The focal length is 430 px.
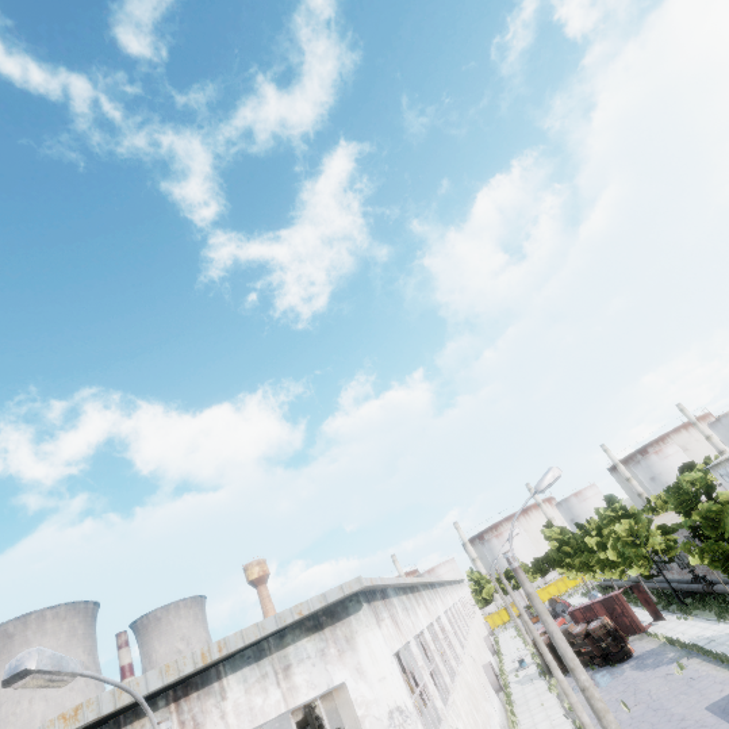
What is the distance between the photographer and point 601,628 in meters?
30.7

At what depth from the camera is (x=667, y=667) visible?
25.4 meters

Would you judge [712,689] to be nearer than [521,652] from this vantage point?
Yes

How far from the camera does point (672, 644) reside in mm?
28146

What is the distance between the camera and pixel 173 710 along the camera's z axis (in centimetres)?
1207

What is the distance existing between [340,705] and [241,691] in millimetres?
4766

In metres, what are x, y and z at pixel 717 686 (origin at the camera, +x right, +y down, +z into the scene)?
(16.99, 15.73, 20.42)

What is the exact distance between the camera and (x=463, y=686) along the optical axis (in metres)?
20.2

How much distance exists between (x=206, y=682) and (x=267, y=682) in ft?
6.51

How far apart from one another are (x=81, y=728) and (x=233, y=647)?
5.91 meters

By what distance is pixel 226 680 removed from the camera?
39.7ft

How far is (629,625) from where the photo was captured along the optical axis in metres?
35.0

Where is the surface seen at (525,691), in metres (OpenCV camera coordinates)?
(13.13, 27.16, 34.21)

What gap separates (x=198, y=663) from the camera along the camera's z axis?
11936 mm

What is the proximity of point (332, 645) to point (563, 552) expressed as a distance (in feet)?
194

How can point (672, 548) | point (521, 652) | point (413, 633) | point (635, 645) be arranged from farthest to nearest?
point (521, 652) > point (672, 548) > point (635, 645) > point (413, 633)

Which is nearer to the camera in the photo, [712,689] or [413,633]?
[413,633]

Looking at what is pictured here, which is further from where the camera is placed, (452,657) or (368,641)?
(452,657)

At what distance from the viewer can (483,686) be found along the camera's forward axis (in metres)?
26.9

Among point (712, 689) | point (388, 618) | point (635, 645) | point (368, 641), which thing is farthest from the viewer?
point (635, 645)

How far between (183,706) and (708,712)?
22232 millimetres

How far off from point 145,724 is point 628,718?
76.9 ft

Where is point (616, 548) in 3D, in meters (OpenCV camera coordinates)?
(22.20, 16.67, 38.00)
